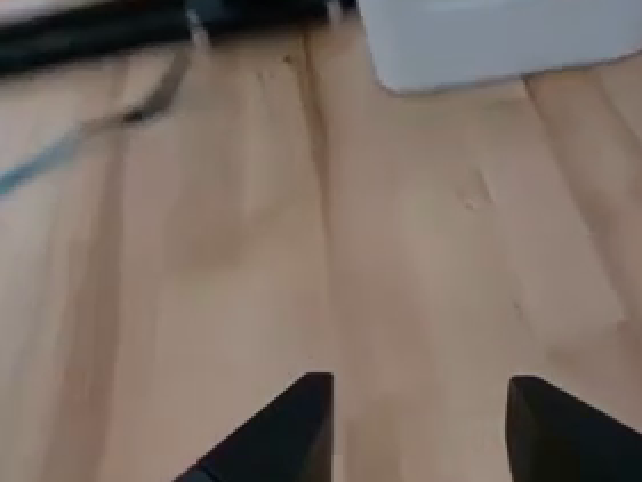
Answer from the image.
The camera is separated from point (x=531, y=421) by 0.090 metres.
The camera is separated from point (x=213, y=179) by 0.468 metres.
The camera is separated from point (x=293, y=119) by 0.500 metres.
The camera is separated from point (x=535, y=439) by 0.090 metres.
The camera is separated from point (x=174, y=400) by 0.347 metres.
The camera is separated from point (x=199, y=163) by 0.483 metres.
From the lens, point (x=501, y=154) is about 0.432 metres away.
